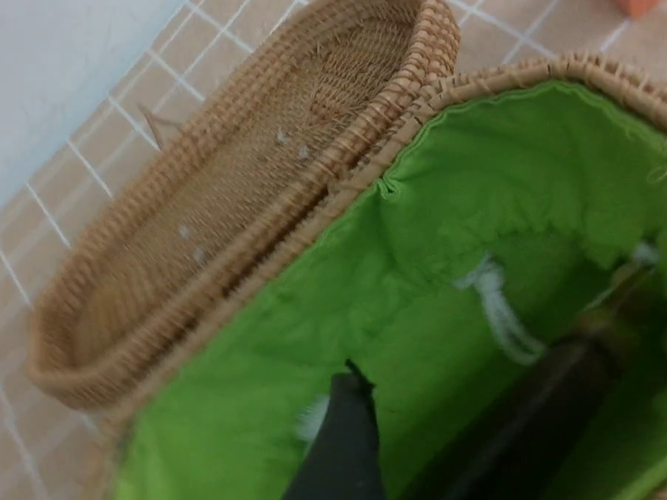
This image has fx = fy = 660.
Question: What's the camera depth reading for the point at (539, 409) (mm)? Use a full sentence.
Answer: Along the camera's viewing axis, the point at (539, 409) is 239 millimetres out.

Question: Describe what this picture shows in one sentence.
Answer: A blurry close-up looks down into an open woven basket with a bright green cloth lining and a long dark object inside, with a shallow wicker piece beside it on a tan tiled surface.

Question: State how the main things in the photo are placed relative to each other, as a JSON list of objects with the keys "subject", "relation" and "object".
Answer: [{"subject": "long dark object", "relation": "in", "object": "green-lined basket"}, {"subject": "shallow wicker piece", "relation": "next to", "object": "green-lined basket"}, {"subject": "shallow wicker piece", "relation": "on", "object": "tan tiled surface"}, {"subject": "white string-like strip", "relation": "in", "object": "green-lined basket"}]

